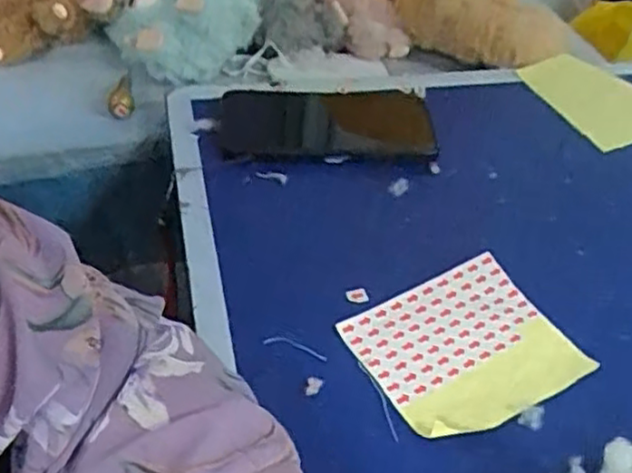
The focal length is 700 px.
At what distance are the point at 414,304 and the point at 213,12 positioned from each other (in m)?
0.302

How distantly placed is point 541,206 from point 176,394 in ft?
1.020

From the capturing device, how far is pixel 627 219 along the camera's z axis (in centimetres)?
48.9

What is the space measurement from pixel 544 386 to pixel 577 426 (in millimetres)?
27

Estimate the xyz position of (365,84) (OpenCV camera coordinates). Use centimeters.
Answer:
(4.2, -12.6, 58.1)

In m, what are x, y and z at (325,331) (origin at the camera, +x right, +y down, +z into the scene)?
(0.006, 0.056, 0.412)

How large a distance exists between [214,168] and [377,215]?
12.2 cm

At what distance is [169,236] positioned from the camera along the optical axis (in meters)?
0.474

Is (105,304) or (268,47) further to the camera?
(268,47)

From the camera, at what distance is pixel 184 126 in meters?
0.524

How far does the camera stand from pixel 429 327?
1.376 ft

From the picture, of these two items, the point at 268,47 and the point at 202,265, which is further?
the point at 268,47

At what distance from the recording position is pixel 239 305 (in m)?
0.423

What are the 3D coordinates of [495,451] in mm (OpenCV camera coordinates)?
(93, 112, 364)

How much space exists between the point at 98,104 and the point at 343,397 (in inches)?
13.71

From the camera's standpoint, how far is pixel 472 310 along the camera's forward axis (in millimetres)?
433

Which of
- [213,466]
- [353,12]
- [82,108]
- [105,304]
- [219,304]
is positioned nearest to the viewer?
[213,466]

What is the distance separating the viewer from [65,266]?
306 millimetres

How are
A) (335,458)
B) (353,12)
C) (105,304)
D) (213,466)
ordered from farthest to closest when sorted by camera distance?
(353,12), (335,458), (105,304), (213,466)

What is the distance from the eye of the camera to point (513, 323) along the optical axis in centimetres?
43.1

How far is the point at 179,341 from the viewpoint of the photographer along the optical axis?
32.3cm

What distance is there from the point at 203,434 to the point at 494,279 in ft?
0.765

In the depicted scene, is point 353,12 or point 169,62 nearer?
point 169,62
